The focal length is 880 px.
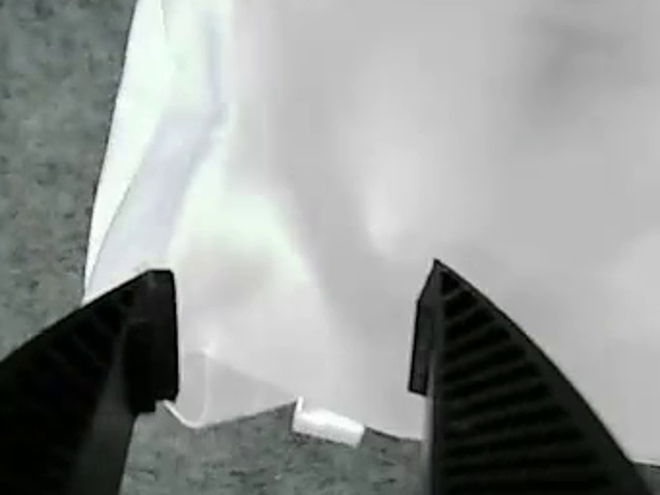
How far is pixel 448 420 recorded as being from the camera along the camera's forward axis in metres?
0.10

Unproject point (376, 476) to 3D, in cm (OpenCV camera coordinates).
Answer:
(1.1, 5.6, 23.0)

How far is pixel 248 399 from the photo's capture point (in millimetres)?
210

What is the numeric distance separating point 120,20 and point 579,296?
0.12m

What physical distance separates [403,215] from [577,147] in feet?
0.12

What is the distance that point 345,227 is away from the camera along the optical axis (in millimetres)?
185

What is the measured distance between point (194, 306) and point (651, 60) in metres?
0.10

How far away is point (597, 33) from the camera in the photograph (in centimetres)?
16.7

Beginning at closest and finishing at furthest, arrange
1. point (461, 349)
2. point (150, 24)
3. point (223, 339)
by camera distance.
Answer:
point (461, 349) < point (150, 24) < point (223, 339)

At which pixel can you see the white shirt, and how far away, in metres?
(542,49), 0.167 metres

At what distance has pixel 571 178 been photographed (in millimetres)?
185

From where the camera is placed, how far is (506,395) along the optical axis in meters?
0.10

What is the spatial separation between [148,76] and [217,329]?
0.06 meters

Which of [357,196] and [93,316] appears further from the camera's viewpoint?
[357,196]

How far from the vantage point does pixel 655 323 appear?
212mm

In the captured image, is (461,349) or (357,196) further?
(357,196)

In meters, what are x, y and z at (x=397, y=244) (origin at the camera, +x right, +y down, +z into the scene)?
(0.014, -0.001, 0.189)

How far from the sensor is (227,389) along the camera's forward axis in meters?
0.21
